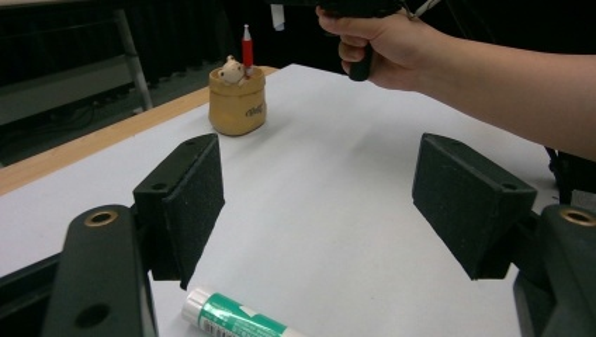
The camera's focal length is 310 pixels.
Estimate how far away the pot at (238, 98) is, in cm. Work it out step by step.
Physical size ≈ 7.4 cm
Opposite edges: (210, 101), (264, 101)
Size in the image = 264 - 210 = 54 px
Depth = focal length · physical size / size in the image = 310 · 7.4 / 54 = 42.5 cm
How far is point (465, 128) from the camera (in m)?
0.452
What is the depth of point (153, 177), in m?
0.080
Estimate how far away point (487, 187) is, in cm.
7.8
